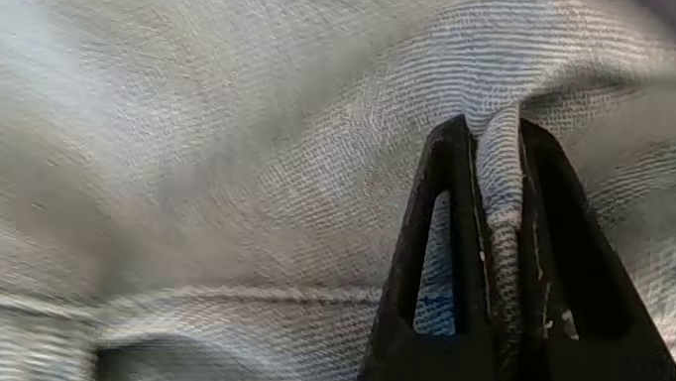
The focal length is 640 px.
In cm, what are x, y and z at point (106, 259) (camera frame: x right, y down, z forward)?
(-5.0, 1.5, 15.2)

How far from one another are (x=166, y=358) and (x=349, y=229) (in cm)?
5.1

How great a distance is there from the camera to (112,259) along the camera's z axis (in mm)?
152

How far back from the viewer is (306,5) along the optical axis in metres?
0.13

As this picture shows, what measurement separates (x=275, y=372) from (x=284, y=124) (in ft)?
0.18

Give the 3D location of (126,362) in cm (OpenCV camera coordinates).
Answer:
(-4.6, 3.8, 15.4)

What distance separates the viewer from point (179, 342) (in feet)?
0.49

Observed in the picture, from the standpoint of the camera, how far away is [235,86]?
137 mm

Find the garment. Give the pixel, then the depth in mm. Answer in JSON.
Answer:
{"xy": [190, 81], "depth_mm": 137}

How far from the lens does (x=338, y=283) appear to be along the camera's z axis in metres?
0.14

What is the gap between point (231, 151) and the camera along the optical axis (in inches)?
5.58

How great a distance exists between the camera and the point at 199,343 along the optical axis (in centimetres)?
15.0

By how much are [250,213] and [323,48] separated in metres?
0.04

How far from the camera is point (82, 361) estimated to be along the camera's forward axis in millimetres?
155

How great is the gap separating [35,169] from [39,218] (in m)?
0.01
